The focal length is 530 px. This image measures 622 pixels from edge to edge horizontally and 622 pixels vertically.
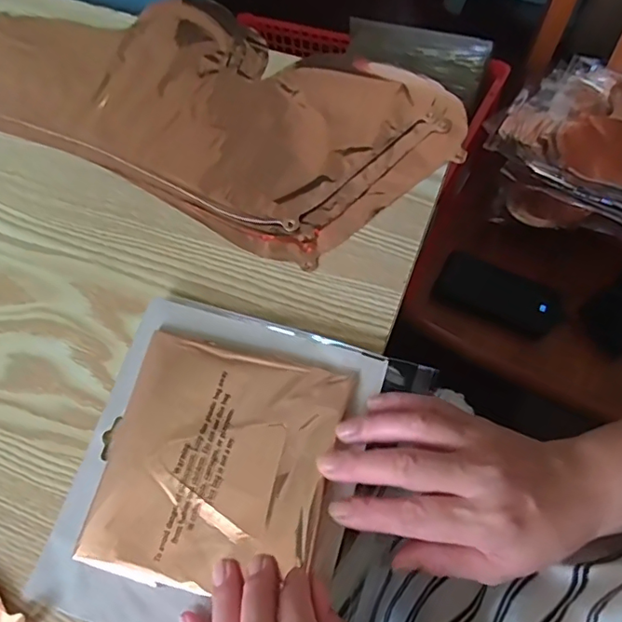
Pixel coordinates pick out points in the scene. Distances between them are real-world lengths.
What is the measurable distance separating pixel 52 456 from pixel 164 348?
9.6 cm

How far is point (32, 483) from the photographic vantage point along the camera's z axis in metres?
0.315

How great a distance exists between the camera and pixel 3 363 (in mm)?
350

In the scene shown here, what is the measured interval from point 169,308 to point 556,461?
0.253 m

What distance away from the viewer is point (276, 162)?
423 millimetres

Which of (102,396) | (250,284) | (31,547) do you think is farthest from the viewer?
(250,284)

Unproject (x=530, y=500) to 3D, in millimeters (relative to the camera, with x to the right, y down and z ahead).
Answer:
(110, 96, 268)

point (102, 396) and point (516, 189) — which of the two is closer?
point (102, 396)

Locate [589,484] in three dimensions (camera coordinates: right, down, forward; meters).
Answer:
(0.151, 0.094, 0.288)

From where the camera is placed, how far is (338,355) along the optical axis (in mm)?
340

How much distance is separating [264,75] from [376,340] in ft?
0.870

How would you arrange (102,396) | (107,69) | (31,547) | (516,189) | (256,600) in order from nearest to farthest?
(256,600)
(31,547)
(102,396)
(107,69)
(516,189)

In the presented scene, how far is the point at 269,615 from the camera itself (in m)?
0.241

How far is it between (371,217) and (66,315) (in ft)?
0.766

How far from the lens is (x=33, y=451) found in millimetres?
324

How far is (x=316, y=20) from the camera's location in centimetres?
201.9

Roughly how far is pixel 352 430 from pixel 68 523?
0.584 ft

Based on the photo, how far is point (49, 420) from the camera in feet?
1.091

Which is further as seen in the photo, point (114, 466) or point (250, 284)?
point (250, 284)

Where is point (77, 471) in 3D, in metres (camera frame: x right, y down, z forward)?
(-0.144, 0.099, 0.317)

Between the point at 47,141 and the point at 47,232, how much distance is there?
0.298 feet

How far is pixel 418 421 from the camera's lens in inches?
11.22

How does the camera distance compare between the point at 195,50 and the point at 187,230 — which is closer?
the point at 187,230
